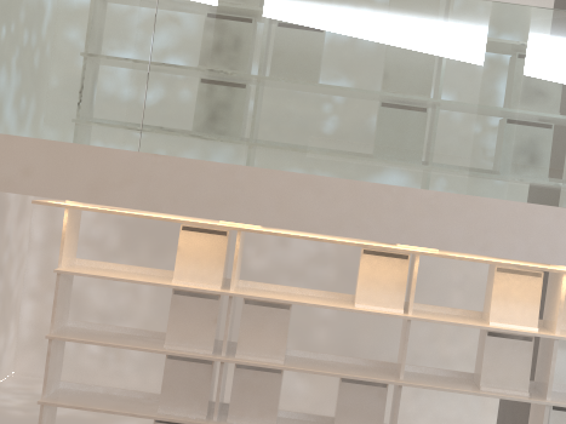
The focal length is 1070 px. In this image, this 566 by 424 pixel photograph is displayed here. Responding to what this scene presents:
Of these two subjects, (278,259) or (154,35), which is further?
(278,259)

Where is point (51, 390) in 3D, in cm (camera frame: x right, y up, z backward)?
(-118, -92, -556)

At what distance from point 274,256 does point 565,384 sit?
4.24 metres

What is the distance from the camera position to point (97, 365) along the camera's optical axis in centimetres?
959

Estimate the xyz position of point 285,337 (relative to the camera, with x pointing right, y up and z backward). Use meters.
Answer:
(0.01, -0.63, -5.42)

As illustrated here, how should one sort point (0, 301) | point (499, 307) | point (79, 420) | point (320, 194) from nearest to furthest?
1. point (320, 194)
2. point (499, 307)
3. point (79, 420)
4. point (0, 301)

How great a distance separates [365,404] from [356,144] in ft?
5.65

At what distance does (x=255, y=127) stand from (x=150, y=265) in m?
5.48

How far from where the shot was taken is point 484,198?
13.4 feet

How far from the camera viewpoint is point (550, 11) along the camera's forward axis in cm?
417

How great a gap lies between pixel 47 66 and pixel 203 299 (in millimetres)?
1639

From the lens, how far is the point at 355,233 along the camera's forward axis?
4.11 metres

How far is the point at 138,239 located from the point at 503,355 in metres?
4.84

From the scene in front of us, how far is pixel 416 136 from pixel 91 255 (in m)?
5.84

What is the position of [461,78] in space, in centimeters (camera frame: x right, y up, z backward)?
(70, 52, -419)

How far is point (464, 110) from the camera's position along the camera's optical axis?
4194 mm

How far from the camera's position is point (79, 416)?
27.5ft

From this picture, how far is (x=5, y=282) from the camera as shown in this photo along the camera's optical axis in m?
9.06

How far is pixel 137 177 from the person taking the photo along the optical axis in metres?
4.15

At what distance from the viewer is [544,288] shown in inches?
256

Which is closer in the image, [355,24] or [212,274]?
[355,24]

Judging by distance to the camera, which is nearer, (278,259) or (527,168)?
(527,168)

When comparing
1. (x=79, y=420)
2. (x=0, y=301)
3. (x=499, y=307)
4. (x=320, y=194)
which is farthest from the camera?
(x=0, y=301)
